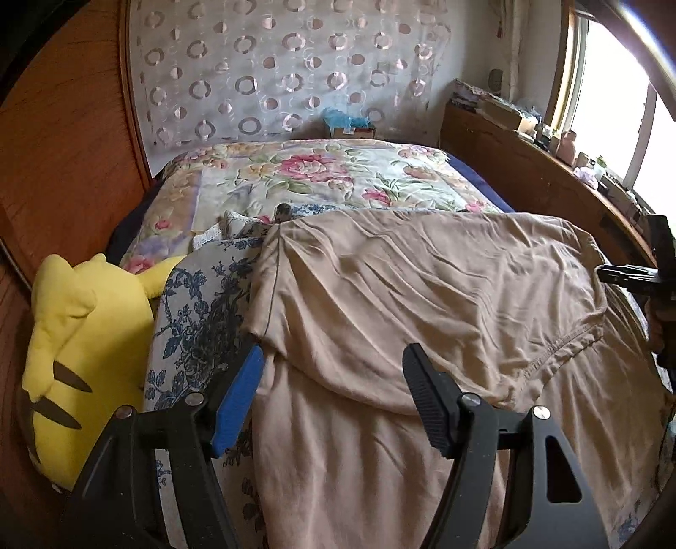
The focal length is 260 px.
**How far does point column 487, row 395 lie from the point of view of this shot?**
13.4 cm

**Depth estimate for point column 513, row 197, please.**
132.7 cm

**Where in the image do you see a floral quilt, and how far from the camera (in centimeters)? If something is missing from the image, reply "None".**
column 305, row 178, 89.0 cm

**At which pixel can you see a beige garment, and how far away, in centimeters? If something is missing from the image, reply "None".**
column 402, row 304, 17.9 cm

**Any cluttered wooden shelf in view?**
yep

